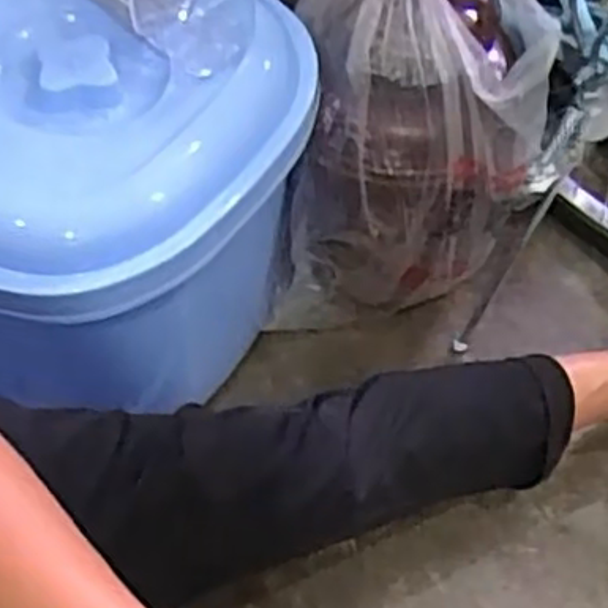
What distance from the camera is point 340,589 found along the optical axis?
0.879 metres

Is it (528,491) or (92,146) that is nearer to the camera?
(92,146)

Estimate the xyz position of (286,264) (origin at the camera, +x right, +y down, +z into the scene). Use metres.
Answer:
(-0.015, -0.037, 0.985)

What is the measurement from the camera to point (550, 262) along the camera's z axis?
1.125 m

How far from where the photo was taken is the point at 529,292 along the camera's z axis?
42.57 inches

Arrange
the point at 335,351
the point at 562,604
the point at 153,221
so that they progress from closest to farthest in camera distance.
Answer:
the point at 153,221, the point at 562,604, the point at 335,351

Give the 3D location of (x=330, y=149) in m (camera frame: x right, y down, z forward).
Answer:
(0.024, -0.129, 0.859)

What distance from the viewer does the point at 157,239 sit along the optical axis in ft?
2.374

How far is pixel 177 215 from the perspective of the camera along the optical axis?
0.739 meters

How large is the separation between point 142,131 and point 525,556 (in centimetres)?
50.4

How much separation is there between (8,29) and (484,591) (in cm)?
61.2

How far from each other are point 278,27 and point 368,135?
11.4 cm

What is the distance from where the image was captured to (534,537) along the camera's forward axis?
0.906 meters

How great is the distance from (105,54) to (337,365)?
395 mm

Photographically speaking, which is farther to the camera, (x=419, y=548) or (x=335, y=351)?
(x=335, y=351)

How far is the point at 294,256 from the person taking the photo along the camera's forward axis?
38.07 inches

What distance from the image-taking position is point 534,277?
1.093m

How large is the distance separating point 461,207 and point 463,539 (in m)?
0.310

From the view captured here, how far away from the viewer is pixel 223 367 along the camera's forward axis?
981 millimetres

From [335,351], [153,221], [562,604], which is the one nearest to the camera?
[153,221]

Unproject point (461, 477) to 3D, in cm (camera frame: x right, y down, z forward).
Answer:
(12.9, 14.1, 78.8)

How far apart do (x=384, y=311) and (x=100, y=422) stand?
43.9 centimetres
